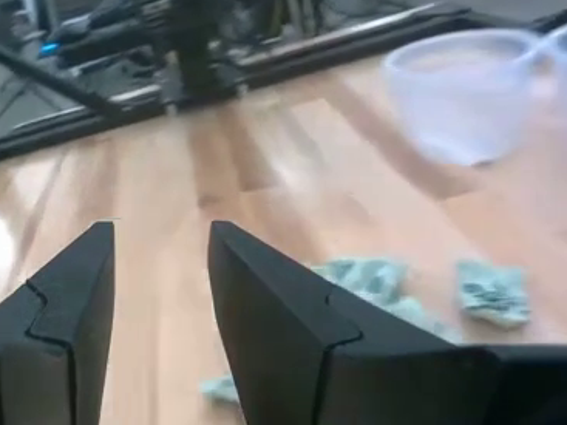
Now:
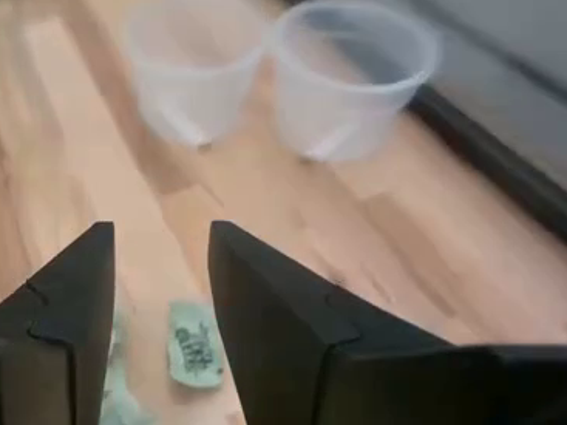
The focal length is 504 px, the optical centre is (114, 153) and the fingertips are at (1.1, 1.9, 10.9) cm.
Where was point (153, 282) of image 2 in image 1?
[435, 257]
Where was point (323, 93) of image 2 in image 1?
out of view
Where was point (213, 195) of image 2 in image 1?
[495, 196]
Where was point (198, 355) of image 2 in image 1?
[493, 302]
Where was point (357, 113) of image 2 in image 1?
out of view
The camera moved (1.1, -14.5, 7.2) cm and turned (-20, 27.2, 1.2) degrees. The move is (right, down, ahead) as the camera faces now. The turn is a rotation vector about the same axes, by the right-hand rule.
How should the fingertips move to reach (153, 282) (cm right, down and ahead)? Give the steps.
Same point in image 1: (435, 257)
Lens distortion: small
With the camera's turn undone = (435, 257) rotated by (20, -27.2, -1.2) degrees = (158, 70)
Parallax in y = 70 - 282 = -212 px
Pixels from centre = 70 - 153 = -83 px
Depth = (focal length * move down - pixels from centre * move ahead) / parallax = (504 * (-14.5) - (-83) * 7.2) / (-212) = (-7308 - (-597.6)) / (-212) = -6710.4 / (-212) = 31.7 cm
Right of the camera = (x - centre x) * depth / focal length = (153 - 114) * 31.7 / 504 = 2.5 cm
Down from the camera = (y - centre y) * depth / focal length = (282 - 153) * 31.7 / 504 = 8.1 cm
Offset = (right, down, depth) - fingertips = (2.5, 8.1, 31.7) - (1.1, 1.9, 10.9) = (1.4, 6.2, 20.8) cm
Would closing now pinch that exact spot? no
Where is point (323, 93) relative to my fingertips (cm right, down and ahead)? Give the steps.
Same point in image 1: out of view, so can't triangulate
Estimated depth: about 32.3 cm
Right of the camera = (x - centre x) * depth / focal length = (323 - 114) * 32.3 / 504 = 13.4 cm
Down from the camera = (y - centre y) * depth / focal length = (93 - 153) * 32.3 / 504 = -3.8 cm
Offset = (right, down, depth) - fingertips = (13.4, -3.8, 32.3) - (1.1, 1.9, 10.9) = (12.3, -5.7, 21.4) cm
Would closing now pinch that exact spot? no
